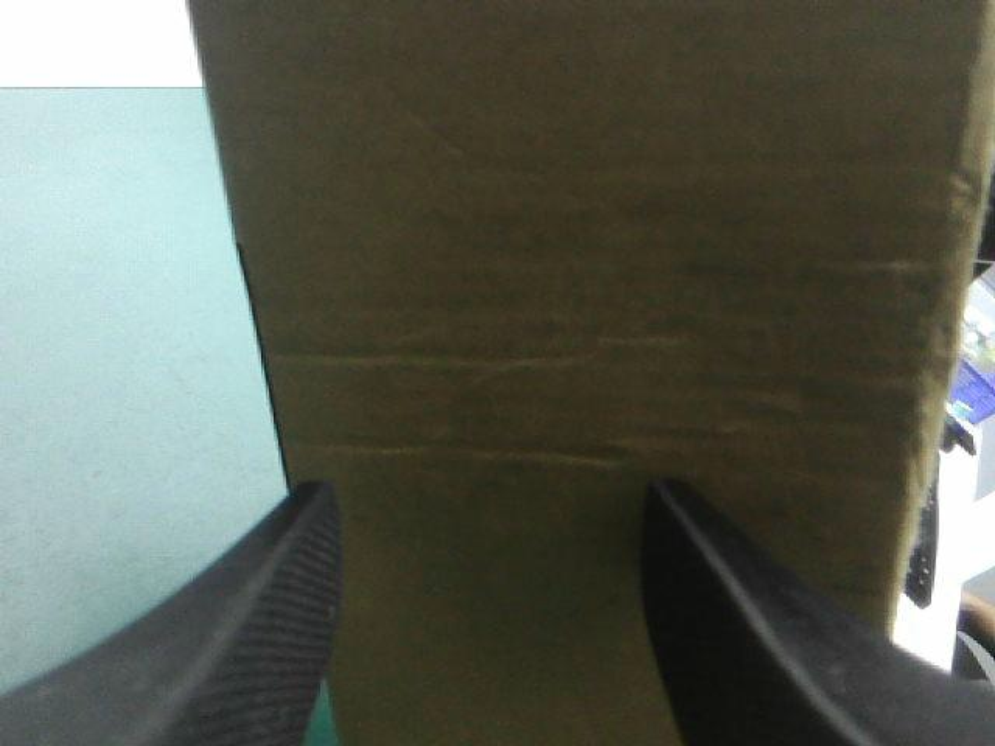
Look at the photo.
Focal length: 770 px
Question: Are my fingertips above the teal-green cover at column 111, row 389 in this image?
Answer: no

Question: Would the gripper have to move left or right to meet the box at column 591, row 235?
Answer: right

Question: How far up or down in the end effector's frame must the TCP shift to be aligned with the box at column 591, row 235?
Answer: up 4.6 centimetres

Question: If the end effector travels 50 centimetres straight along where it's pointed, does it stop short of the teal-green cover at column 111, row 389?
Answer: no

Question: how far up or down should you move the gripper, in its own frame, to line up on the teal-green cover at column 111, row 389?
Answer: down 11.7 centimetres

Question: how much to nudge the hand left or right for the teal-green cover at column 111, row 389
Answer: left 22.0 centimetres

